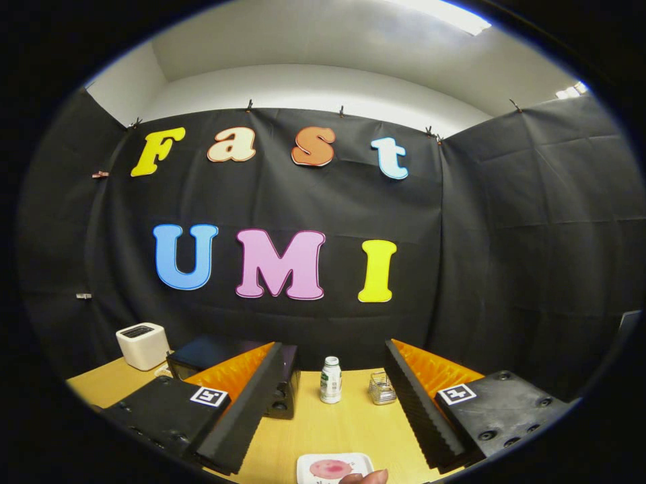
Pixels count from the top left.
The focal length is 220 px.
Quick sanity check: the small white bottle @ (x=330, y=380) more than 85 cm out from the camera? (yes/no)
no
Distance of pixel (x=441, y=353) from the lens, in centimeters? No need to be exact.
83 cm
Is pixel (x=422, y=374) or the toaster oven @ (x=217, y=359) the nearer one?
pixel (x=422, y=374)
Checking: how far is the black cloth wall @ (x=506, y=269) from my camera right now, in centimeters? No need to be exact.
63 cm
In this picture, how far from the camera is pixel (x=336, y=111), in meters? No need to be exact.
1.00 m
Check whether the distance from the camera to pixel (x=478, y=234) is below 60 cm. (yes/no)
no
